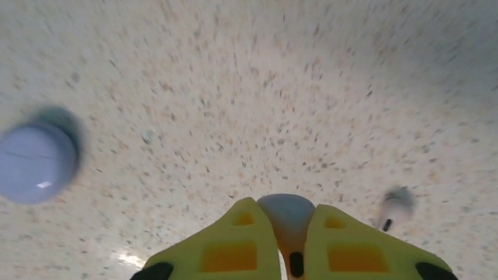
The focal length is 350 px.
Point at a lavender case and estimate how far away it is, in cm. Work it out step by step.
Pixel: (35, 162)
Edges: (38, 123), (38, 202)
Size in the image = 202 − 123 = 79 px
Physical size ≈ 4.8 cm
Depth = focal length × physical size ÷ size in the image = 350 × 4.8 ÷ 79 = 21.3 cm
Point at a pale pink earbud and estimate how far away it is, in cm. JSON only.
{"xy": [288, 217], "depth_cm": 8.5}
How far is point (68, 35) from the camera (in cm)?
22.9
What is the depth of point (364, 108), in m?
0.21
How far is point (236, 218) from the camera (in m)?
0.08
